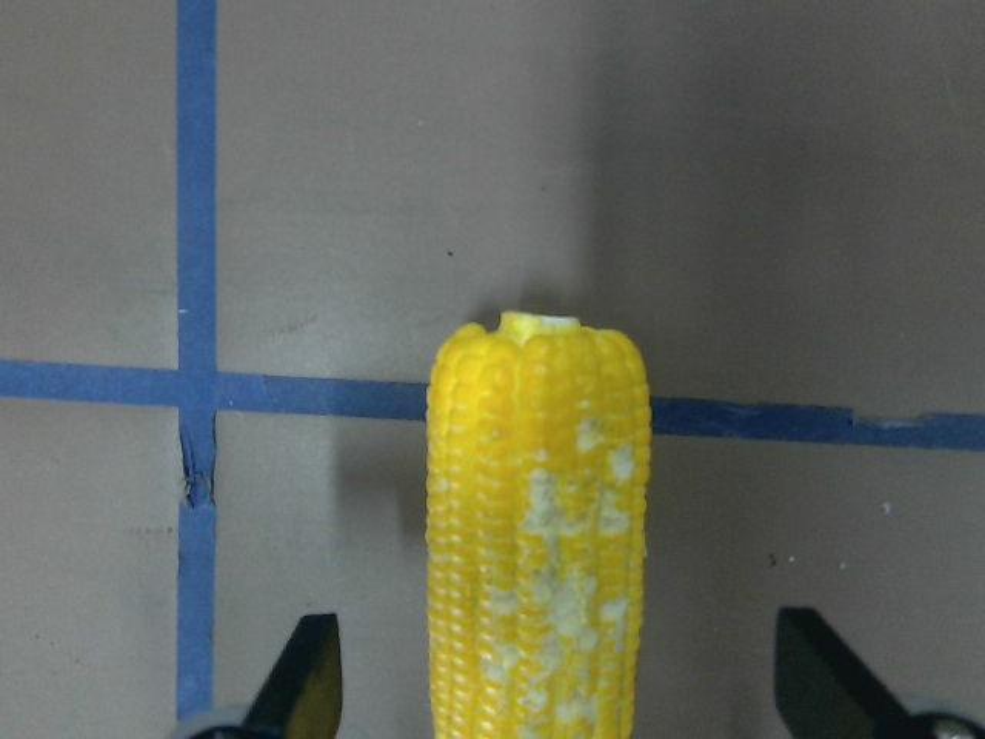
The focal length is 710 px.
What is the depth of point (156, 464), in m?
0.193
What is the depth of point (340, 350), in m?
0.189
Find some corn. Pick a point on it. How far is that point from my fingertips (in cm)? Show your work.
Where the fingertips would meet: at (552, 628), depth ≈ 16.0 cm
Corn: at (539, 401), depth ≈ 14.4 cm
Ahead = object depth − fingertip depth = 14.4 − 16.0 = -1.6 cm
Right of the fingertips ≈ -0.4 cm
Down from the fingertips ≈ -5.2 cm
Distance = √(ahead² + right² + down²) = √((-1.6)² + (-0.4)² + (-5.2)²) = 5.5 cm
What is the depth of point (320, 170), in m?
0.184
